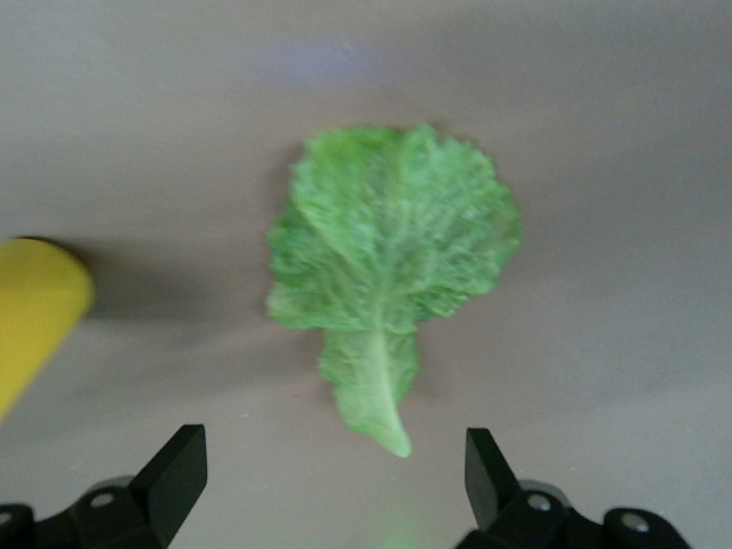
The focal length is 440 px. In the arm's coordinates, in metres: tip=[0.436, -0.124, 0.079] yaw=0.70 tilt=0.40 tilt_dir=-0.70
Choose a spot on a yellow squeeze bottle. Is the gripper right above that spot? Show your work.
Yellow squeeze bottle: at (36, 310)
Going straight down, the gripper lands at: (335, 333)
Gap right in the picture ≈ -0.120 m
Gap up in the picture ≈ 0.036 m
Picture right, in the arm's axes = (cos(yaw), sin(yaw)) = (cos(0.70), sin(0.70)) = (0.765, 0.644)
Picture up, in the arm's axes = (-sin(yaw), cos(yaw)) = (-0.644, 0.765)
Move = gap right × picture right + gap up × picture up = -0.120 × (0.765, 0.644) + 0.036 × (-0.644, 0.765) = (-0.115, -0.050) m
New position = tip + move = (0.436, -0.124) + (-0.115, -0.050) = (0.321, -0.174) m
Length of the move = √((-0.115)² + (-0.050)²) = 0.125 m
Lined up (within 0.02 m)? 0.125 ≥ 0.02, so no
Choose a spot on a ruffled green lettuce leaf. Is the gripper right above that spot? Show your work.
Ruffled green lettuce leaf: at (389, 251)
Going straight down, the gripper lands at: (335, 333)
Gap right in the picture ≈ 0.026 m
Gap up in the picture ≈ 0.045 m
Picture right, in the arm's axes = (cos(yaw), sin(yaw)) = (cos(0.70), sin(0.70)) = (0.765, 0.644)
Picture up, in the arm's axes = (-sin(yaw), cos(yaw)) = (-0.644, 0.765)
Move = gap right × picture right + gap up × picture up = 0.026 × (0.765, 0.644) + 0.045 × (-0.644, 0.765) = (-0.009, 0.051) m
New position = tip + move = (0.436, -0.124) + (-0.009, 0.051) = (0.427, -0.073) m
Length of the move = √((-0.009)² + 0.051²) = 0.052 m
Lined up (within 0.02 m)? 0.052 ≥ 0.02, so no
